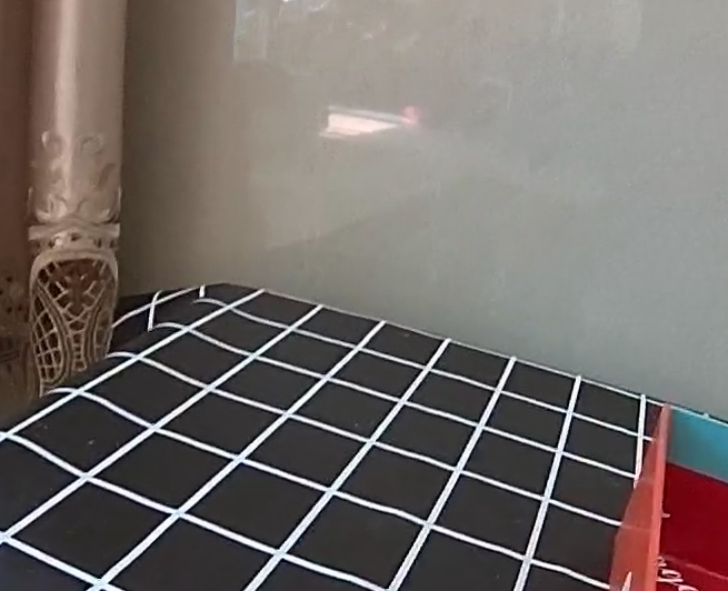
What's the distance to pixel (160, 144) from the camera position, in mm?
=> About 557 mm.
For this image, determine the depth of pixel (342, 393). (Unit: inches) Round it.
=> About 15 in.
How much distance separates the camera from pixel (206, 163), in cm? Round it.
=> About 55 cm.
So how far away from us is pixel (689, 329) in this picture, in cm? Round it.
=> About 48 cm.
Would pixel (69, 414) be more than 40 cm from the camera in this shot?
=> No.
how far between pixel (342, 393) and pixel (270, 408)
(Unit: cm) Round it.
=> About 4 cm.
